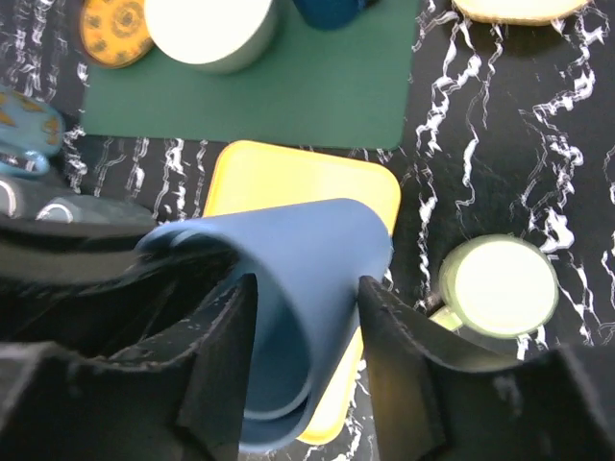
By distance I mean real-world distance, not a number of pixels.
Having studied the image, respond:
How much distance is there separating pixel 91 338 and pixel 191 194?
0.38 meters

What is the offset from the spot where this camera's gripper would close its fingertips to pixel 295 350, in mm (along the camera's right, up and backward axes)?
(-5, -33, -22)

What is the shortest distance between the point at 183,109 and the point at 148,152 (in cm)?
7.4

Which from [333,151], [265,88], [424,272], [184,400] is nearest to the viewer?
[184,400]

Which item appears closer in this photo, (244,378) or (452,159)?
(244,378)

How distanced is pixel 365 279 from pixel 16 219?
11.4 cm

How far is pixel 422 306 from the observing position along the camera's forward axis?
1.284 feet

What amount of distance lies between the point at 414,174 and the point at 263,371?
11.97 inches

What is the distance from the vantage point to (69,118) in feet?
1.77

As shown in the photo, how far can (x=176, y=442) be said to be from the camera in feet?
0.22

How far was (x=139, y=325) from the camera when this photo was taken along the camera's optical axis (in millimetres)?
132

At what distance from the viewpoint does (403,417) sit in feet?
0.26

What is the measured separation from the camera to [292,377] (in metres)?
0.15

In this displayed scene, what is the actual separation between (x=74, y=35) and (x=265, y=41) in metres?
0.33

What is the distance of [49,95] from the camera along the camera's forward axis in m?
0.55

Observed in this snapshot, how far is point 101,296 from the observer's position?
109 mm

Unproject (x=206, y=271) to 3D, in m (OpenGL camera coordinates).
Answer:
(-0.042, -0.015, -0.151)

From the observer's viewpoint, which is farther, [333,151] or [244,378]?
[333,151]

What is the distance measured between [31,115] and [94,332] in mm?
521

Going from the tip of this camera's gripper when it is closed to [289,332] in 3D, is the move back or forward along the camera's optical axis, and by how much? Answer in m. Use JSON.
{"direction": "forward", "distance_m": 0.034}

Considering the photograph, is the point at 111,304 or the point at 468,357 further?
the point at 111,304

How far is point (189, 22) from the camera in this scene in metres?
0.45

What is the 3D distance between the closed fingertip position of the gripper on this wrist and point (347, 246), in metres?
0.03

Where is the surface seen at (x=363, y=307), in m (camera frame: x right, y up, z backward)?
(0.019, -0.026, -0.135)

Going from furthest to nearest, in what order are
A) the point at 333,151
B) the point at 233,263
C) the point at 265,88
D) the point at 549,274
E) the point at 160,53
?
1. the point at 160,53
2. the point at 265,88
3. the point at 333,151
4. the point at 549,274
5. the point at 233,263

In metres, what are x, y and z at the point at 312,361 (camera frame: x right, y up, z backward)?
(0.000, -0.037, -0.110)

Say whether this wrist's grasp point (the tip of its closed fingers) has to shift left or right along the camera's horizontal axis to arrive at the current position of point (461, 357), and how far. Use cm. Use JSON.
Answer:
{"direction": "right", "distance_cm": 3.0}
